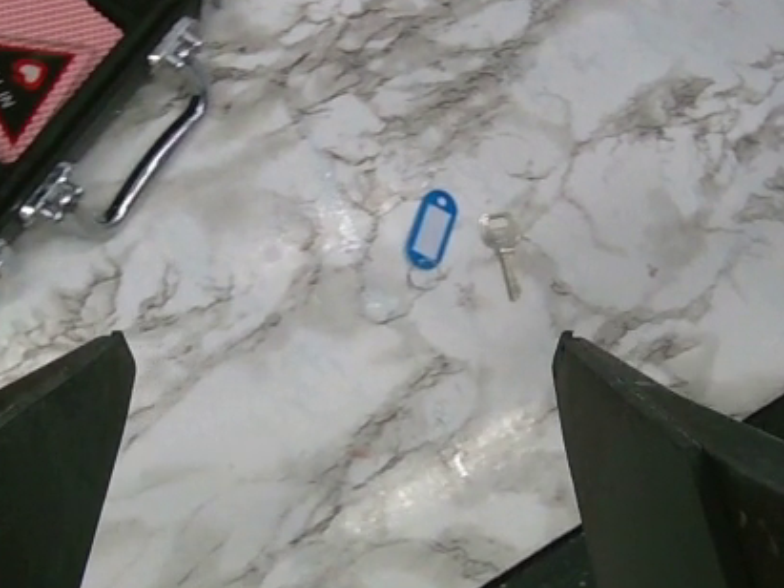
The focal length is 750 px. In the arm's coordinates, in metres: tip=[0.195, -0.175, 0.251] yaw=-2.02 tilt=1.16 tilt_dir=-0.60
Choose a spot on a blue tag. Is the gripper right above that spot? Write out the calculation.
Blue tag: at (437, 210)
Spot straight below the gripper: (210, 421)
Gap right in the picture ≈ 0.121 m
Gap up in the picture ≈ 0.118 m
Picture right, in the arm's axes = (cos(yaw), sin(yaw)) = (cos(-2.02), sin(-2.02)) = (-0.434, -0.901)
Picture up, in the arm's axes = (-sin(yaw), cos(yaw)) = (0.901, -0.434)
Move = gap right * picture right + gap up * picture up = 0.121 * (-0.434, -0.901) + 0.118 * (0.901, -0.434) = (0.054, -0.160) m
Goal = tip + move = (0.195, -0.175) + (0.054, -0.160) = (0.249, -0.335) m
Length of the move = sqrt(0.054^2 + (-0.160)^2) = 0.169 m
Lined up (within 0.02 m)? 0.169 >= 0.02, so no
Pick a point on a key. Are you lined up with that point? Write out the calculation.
Key: at (496, 226)
Spot straight below the gripper: (210, 421)
Gap right in the picture ≈ 0.160 m
Gap up in the picture ≈ 0.114 m
Picture right, in the arm's axes = (cos(yaw), sin(yaw)) = (cos(-2.02), sin(-2.02)) = (-0.434, -0.901)
Picture up, in the arm's axes = (-sin(yaw), cos(yaw)) = (0.901, -0.434)
Move = gap right * picture right + gap up * picture up = 0.160 * (-0.434, -0.901) + 0.114 * (0.901, -0.434) = (0.033, -0.194) m
Goal = tip + move = (0.195, -0.175) + (0.033, -0.194) = (0.228, -0.369) m
Length of the move = sqrt(0.033^2 + (-0.194)^2) = 0.197 m
Lined up (within 0.02 m)? 0.197 >= 0.02, so no
